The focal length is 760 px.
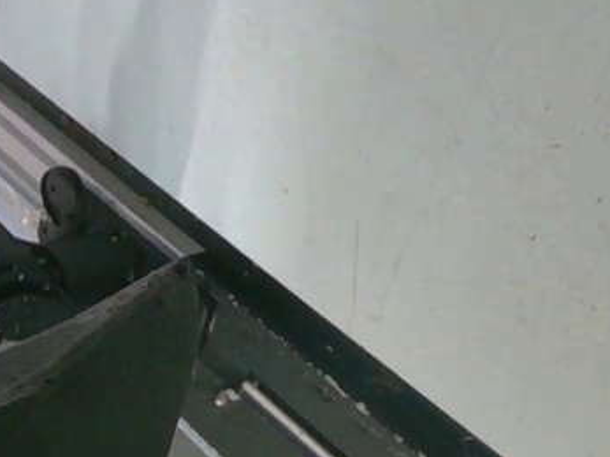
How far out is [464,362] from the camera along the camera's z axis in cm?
43.0

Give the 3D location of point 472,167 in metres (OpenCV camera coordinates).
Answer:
(0.091, -0.033, 0.404)

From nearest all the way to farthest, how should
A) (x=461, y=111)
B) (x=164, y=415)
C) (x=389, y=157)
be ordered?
(x=164, y=415) < (x=461, y=111) < (x=389, y=157)

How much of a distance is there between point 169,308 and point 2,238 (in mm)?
426

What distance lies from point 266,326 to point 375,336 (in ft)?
0.300

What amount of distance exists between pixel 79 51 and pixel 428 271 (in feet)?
1.130

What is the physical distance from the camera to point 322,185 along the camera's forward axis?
0.476m

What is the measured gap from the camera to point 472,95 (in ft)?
1.299

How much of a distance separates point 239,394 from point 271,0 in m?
0.273

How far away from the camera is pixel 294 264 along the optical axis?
50.3cm

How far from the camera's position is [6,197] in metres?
0.717

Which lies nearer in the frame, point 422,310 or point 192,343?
point 192,343

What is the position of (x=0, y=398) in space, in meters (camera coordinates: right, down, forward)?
(-0.033, 0.018, 0.090)

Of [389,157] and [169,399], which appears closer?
[169,399]

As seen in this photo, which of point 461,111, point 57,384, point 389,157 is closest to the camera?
point 57,384

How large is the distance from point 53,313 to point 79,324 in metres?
0.444

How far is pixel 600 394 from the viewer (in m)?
0.377

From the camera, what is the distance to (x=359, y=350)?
48.3 centimetres

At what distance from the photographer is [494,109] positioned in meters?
0.389

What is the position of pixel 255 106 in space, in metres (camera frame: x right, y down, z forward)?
(-0.030, -0.080, 0.503)

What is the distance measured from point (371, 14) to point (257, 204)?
0.154m

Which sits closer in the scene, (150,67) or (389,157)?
(389,157)

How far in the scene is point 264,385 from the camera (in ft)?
1.777
